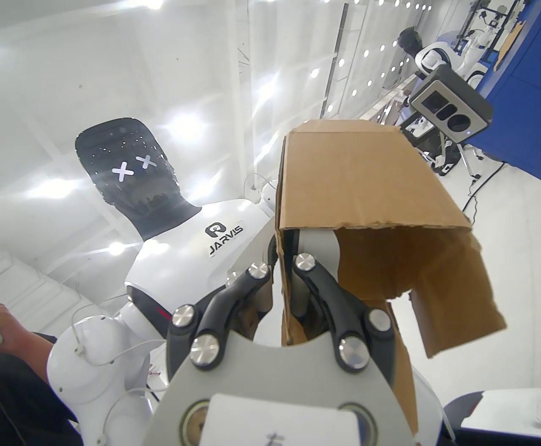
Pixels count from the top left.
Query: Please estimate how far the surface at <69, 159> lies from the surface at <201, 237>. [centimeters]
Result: ~454 cm
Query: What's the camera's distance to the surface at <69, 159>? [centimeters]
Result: ~315 cm
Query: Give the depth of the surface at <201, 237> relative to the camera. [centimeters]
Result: ~34 cm
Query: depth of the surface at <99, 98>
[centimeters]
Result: ~295 cm
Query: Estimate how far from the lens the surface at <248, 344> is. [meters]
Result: ~0.06 m
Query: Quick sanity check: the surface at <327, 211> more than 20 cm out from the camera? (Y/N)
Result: N
